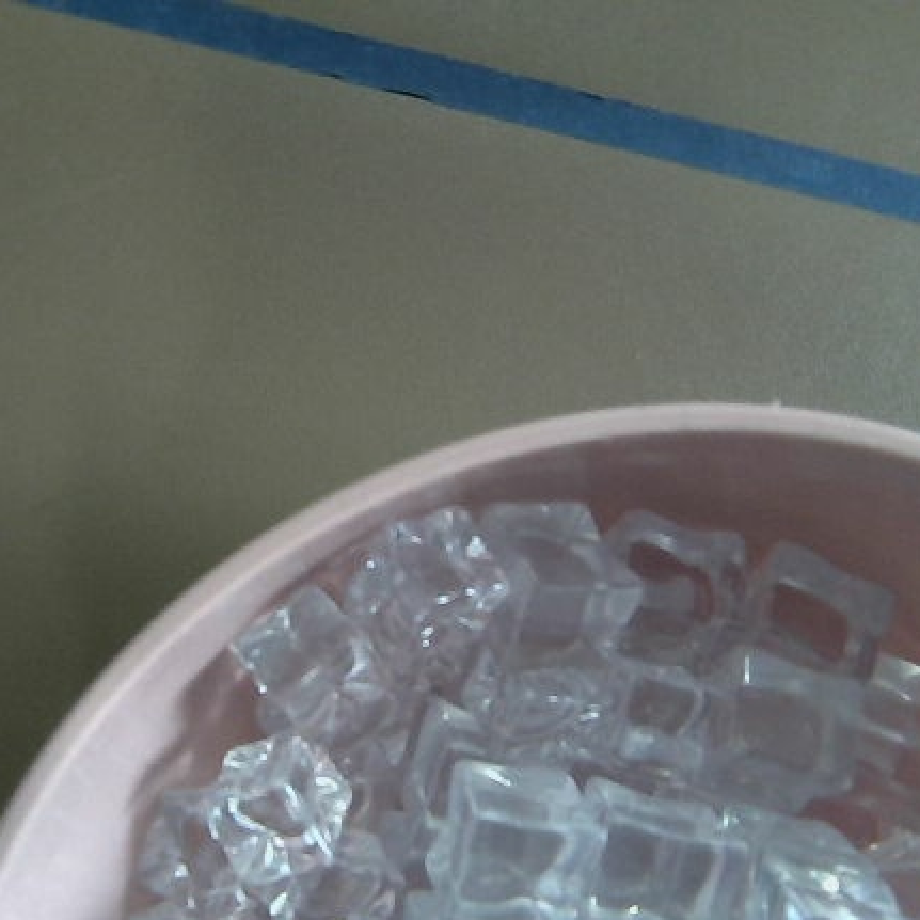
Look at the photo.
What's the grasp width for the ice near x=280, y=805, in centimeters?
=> 2.5 centimeters
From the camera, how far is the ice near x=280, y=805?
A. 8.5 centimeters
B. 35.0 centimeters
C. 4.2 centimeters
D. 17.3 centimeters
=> D
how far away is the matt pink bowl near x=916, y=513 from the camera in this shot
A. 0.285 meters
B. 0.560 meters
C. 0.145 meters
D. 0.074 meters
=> C
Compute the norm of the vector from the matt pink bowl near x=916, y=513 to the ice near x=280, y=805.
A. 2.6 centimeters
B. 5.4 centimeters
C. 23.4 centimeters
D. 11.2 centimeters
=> D
